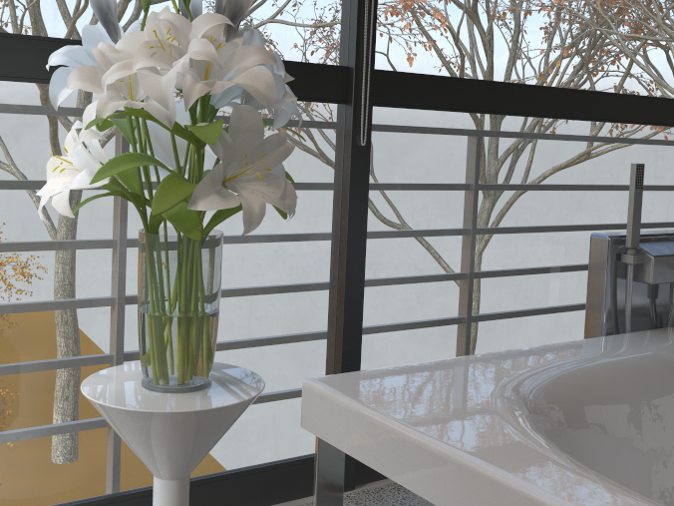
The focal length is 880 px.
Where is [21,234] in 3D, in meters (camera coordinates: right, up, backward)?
(-1.17, 0.07, -3.32)

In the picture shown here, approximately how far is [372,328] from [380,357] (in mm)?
1382

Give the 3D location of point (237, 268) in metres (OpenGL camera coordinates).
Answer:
(-0.38, -0.06, -3.40)

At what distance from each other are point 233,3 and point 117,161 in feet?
0.99

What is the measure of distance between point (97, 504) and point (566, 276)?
2.47 metres

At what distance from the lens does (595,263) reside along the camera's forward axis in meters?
2.00

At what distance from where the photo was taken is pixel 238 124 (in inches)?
54.5

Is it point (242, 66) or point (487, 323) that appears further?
point (487, 323)

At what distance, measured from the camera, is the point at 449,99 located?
7.72 ft

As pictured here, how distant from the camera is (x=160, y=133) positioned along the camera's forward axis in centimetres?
159

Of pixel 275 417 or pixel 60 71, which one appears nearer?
pixel 60 71

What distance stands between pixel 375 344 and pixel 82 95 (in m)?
11.5

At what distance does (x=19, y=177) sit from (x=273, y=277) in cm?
1323

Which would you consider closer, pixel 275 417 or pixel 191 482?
pixel 191 482

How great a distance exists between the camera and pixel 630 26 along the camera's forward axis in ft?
45.1

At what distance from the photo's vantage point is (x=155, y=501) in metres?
1.55

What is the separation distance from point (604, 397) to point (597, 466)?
0.44ft

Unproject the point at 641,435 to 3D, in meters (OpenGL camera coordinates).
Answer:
(0.58, -0.35, -1.69)

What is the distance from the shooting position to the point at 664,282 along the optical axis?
6.53ft

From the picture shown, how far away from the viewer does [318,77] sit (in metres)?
2.12

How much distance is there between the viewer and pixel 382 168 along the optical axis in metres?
3.53

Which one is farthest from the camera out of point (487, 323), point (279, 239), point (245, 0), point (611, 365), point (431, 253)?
point (431, 253)

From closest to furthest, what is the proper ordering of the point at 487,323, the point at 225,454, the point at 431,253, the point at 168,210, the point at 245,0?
the point at 168,210
the point at 245,0
the point at 225,454
the point at 487,323
the point at 431,253
